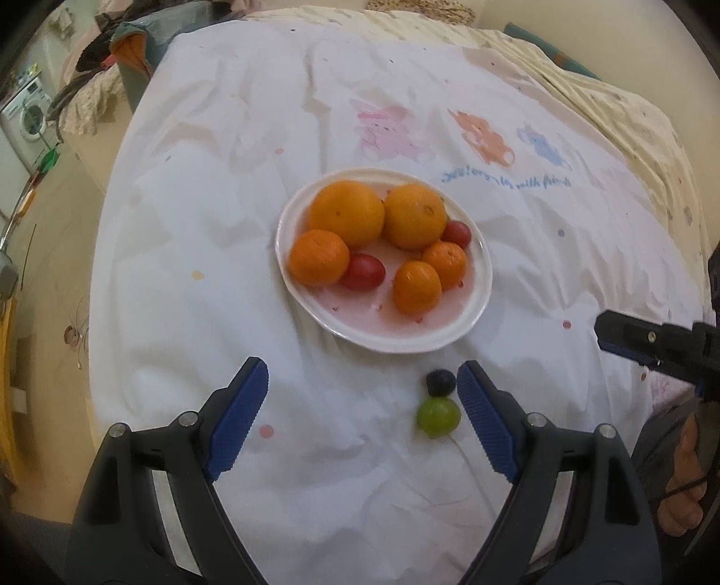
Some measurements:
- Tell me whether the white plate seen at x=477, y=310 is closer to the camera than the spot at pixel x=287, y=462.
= no
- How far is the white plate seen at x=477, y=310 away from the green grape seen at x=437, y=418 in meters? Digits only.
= 0.097
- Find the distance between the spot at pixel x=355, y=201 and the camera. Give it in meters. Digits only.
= 0.216
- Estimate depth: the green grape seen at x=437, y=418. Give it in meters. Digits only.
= 0.179
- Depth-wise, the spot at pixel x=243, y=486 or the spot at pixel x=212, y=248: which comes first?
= spot at pixel x=243, y=486
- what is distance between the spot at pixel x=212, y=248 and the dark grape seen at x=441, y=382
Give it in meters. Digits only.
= 0.214
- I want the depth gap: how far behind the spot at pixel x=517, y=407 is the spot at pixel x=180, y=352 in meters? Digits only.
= 0.092
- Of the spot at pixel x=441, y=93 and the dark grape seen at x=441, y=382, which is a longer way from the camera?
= spot at pixel x=441, y=93
